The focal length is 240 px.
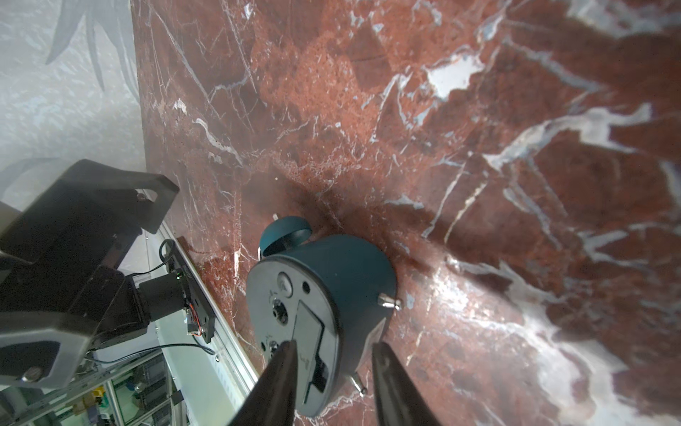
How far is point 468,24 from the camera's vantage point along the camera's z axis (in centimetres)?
9.6

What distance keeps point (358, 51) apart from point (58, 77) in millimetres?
587

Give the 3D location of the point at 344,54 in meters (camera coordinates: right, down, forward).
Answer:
(0.007, -0.085, 0.136)

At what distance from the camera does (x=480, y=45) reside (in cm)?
9.4

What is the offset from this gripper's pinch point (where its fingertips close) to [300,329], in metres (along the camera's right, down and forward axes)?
(-0.016, 0.002, 0.023)

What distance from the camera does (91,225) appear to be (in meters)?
0.18

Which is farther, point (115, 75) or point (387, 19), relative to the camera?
point (115, 75)

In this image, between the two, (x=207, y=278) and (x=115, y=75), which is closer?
(x=207, y=278)

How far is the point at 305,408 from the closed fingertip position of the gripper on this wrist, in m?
0.06

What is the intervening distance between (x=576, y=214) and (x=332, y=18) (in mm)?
146

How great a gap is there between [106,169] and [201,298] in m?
0.27

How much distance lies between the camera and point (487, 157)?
3.91 inches

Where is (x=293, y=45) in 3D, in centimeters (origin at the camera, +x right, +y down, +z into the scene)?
(-2.7, -10.7, 16.2)

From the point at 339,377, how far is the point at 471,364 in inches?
2.61

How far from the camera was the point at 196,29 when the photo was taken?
0.25m

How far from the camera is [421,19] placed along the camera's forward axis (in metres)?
0.11

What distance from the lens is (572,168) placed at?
3.28 inches

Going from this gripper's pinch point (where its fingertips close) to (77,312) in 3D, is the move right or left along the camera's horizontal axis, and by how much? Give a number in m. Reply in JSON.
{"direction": "left", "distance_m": 0.170}

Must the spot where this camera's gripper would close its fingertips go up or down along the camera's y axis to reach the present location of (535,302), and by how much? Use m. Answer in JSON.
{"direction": "up", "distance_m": 0.017}

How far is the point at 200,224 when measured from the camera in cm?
34.6

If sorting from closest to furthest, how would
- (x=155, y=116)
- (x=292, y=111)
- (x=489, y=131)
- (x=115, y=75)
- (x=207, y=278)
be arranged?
(x=489, y=131) < (x=292, y=111) < (x=207, y=278) < (x=155, y=116) < (x=115, y=75)

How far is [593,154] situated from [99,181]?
10.17 inches

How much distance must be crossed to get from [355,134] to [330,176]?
0.03 metres

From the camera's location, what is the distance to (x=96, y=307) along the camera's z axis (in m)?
0.17

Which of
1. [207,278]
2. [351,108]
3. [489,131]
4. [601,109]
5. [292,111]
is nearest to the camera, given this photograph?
[601,109]

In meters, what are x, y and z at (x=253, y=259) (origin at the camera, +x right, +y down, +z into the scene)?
(-0.084, 0.044, 0.254)

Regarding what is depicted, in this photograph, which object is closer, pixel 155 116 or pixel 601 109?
pixel 601 109
